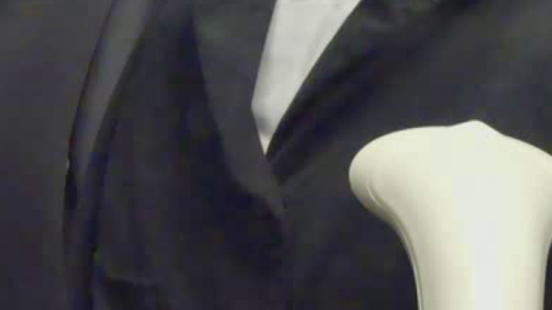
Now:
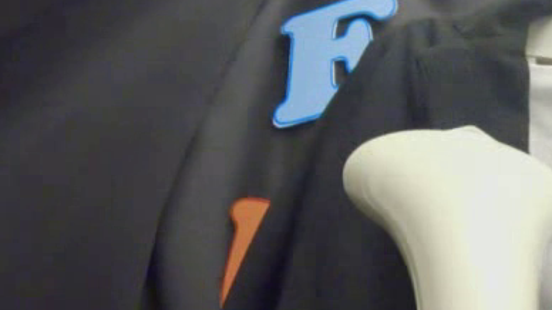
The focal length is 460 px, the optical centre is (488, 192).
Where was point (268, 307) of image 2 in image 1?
[105, 164]
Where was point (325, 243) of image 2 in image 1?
[135, 107]
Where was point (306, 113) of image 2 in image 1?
hidden
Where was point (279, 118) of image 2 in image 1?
hidden
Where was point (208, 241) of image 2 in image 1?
hidden
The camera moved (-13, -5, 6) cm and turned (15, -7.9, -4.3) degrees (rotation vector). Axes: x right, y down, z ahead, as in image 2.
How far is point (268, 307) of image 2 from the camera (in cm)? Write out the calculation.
Same point in image 1: (105, 164)
Lens distortion: too large to triangulate
Estimated depth ≈ 24.3 cm
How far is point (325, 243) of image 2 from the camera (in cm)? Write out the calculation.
Same point in image 1: (135, 107)
Lens distortion: too large to triangulate
Estimated depth ≈ 25.2 cm
